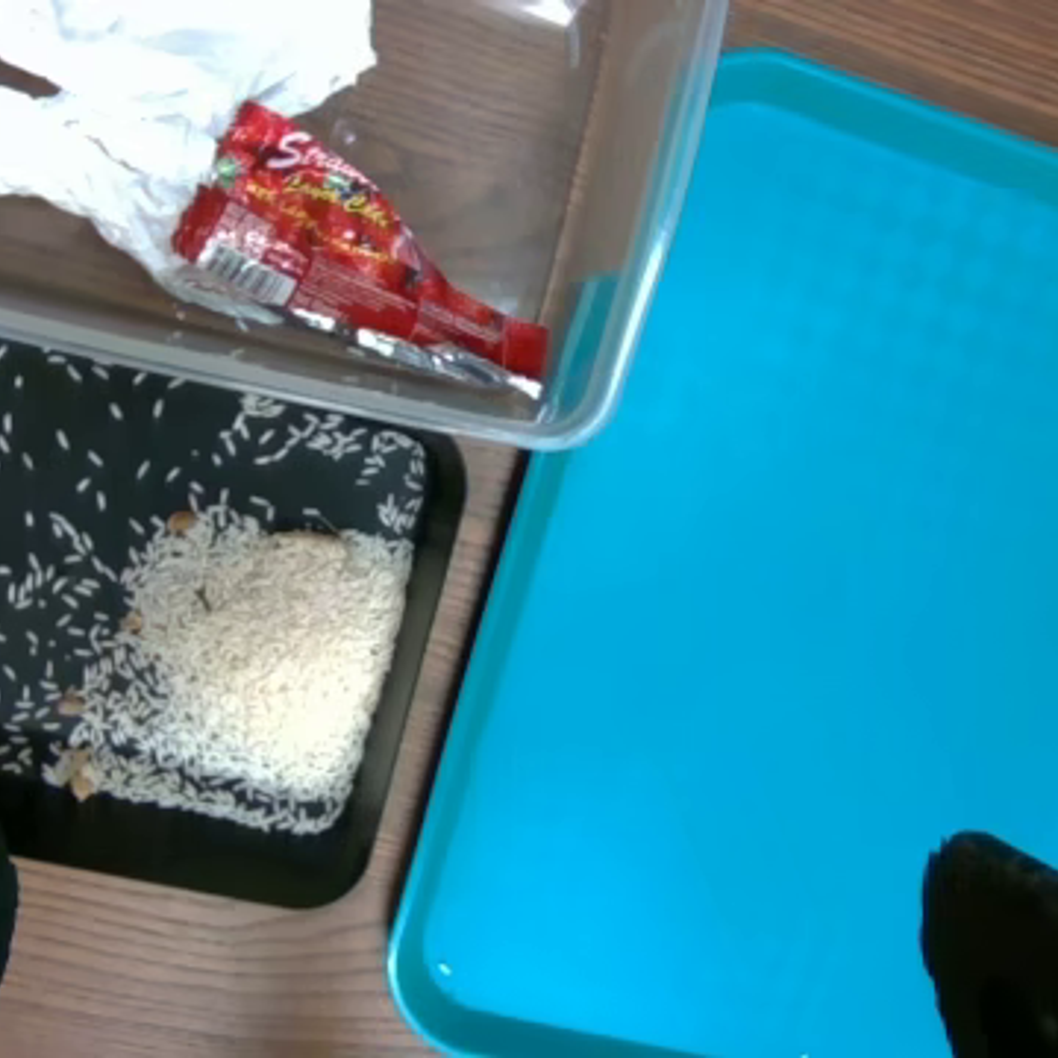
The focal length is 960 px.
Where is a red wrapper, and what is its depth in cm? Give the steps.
Pixel: (289, 230)
Edges: (213, 173), (516, 376)
Size in pixels = sqrt((516 - 213)**2 + (376 - 173)**2) = 365 px
Actual size ~ 12.1 cm
Depth = focal length * actual size / size in pixels = 960 * 12.1 / 365 = 31.8 cm
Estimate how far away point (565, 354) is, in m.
0.315
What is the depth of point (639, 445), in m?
0.372
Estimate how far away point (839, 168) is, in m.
0.363
